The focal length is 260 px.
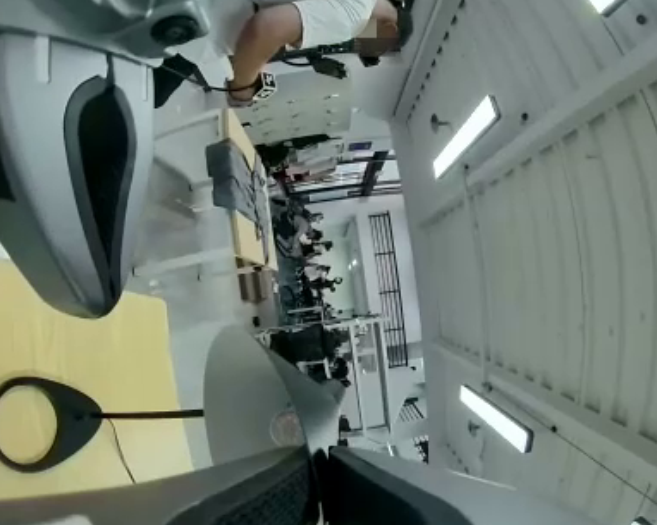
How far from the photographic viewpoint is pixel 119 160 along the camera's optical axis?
0.097m

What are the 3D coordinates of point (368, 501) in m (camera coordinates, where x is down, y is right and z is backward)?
(0.075, 0.013, -0.060)

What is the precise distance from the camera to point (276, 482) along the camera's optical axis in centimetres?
6.2

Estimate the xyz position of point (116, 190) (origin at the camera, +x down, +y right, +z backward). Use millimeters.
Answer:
(-35, -89, -94)

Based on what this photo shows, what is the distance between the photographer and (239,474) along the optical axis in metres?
0.061

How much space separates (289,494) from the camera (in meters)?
0.065

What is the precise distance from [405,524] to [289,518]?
1.75 inches

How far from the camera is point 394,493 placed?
5.3 cm

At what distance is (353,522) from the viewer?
0.063m

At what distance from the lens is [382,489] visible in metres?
0.057

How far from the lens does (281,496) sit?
0.062 m

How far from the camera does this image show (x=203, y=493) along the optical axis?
4.8 centimetres

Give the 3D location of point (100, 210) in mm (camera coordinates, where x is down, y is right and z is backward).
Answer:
(-27, -95, -91)

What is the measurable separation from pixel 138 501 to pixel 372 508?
0.069m
